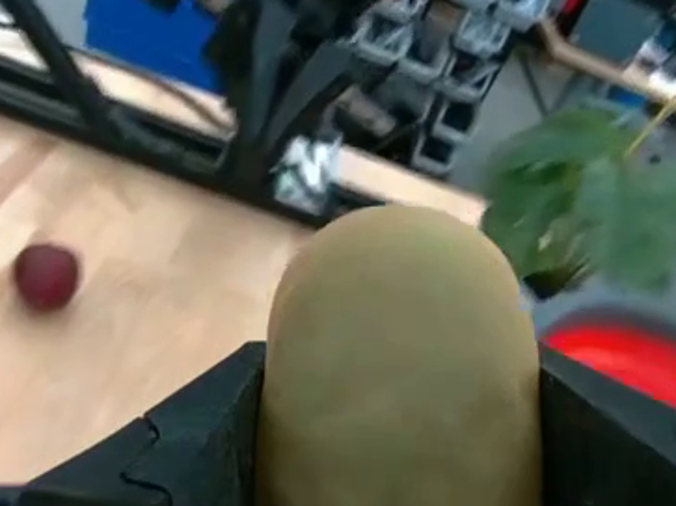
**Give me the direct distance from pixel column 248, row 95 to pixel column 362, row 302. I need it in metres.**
Pixel column 362, row 302 lies at a distance from pixel column 248, row 95 of about 0.24 m.

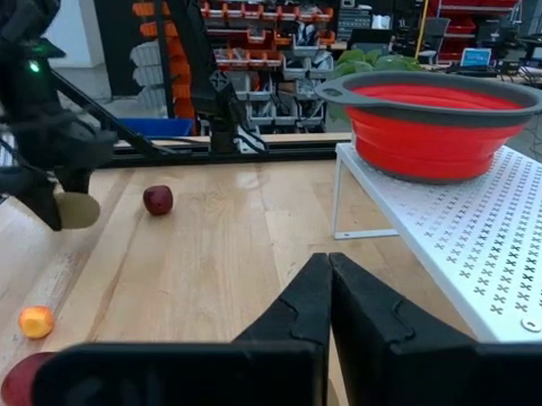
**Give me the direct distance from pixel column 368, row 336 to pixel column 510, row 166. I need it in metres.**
Pixel column 510, row 166 lies at a distance from pixel column 368, row 336 of about 0.42 m.

